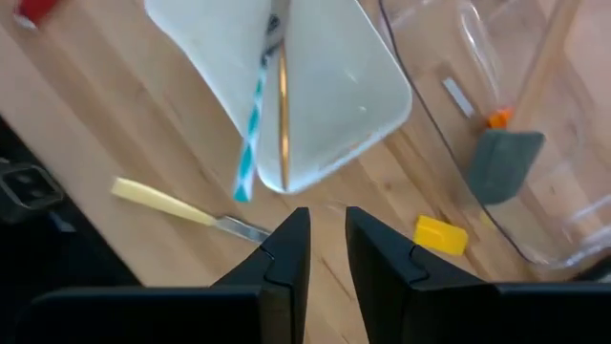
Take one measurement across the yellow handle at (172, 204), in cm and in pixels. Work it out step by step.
Actual size ≈ 10.9 cm
Endpoints: (114, 185), (215, 218)
Apparent size = √((215 - 114)² + (218 - 185)²) = 106 px
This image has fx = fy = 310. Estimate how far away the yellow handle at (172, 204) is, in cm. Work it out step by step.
Distance from the camera = focal length × actual size / apparent size = 310 × 10.9 / 106 = 31.9 cm
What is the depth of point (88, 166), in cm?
33.0
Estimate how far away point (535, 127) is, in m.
0.319
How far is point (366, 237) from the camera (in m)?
0.084
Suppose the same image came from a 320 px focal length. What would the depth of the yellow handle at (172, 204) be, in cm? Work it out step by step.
Distance from the camera = focal length × actual size / apparent size = 320 × 10.9 / 106 = 32.9 cm
